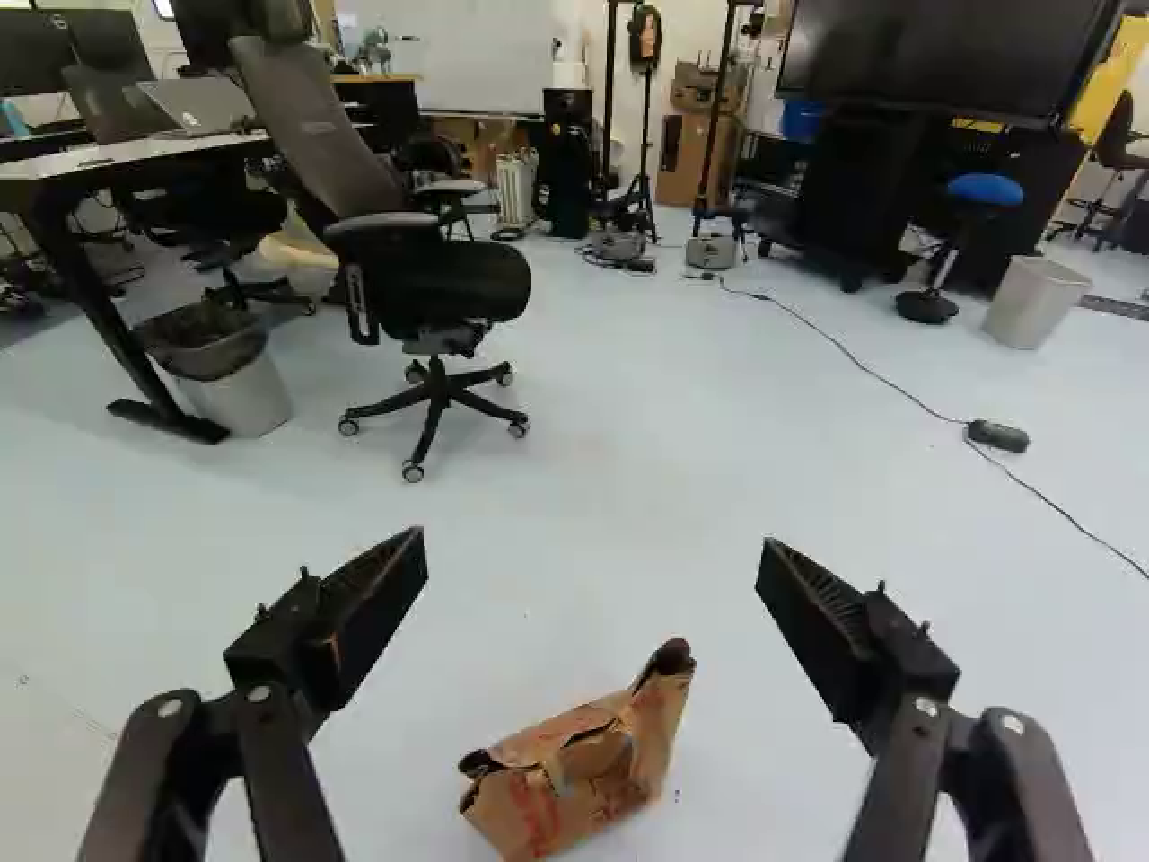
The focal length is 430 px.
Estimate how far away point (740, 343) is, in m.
2.209
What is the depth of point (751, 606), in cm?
109.5
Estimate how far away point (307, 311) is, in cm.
244.7
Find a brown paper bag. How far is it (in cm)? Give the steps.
Location: (618, 755)
Edge pixels: (474, 827), (685, 707)
Size in the image = sqrt((685 - 474)^2 + (827 - 707)^2) = 243 px
True size: about 34.5 cm
Distance = focal length * true size / size in the image = 430 * 34.5 / 243 = 61.0 cm
